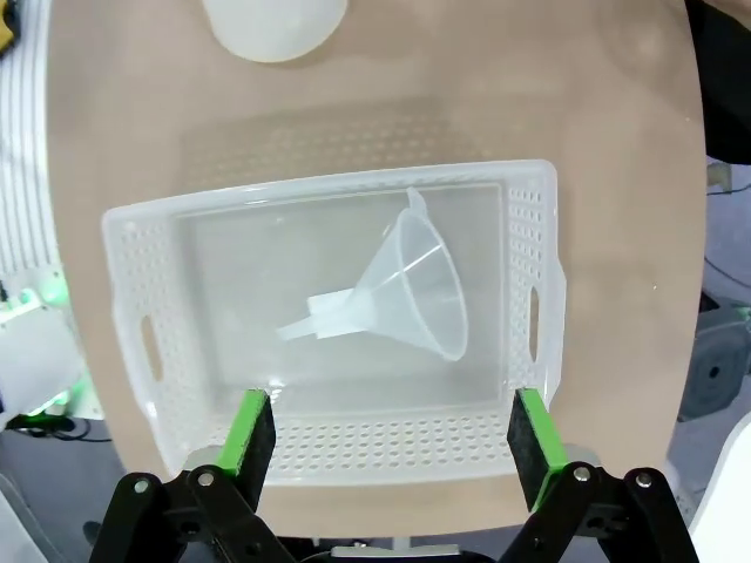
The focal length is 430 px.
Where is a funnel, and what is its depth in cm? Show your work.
Location: (405, 299)
Endpoints: (362, 277), (452, 361)
Span in the image = sqrt((452 - 362)^2 + (361 - 277)^2) = 123 px
True span: about 10.0 cm
Distance = focal length * true span / span in the image = 430 * 10.0 / 123 = 35.0 cm
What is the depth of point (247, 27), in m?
0.26
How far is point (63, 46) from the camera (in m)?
0.28
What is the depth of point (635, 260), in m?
0.31
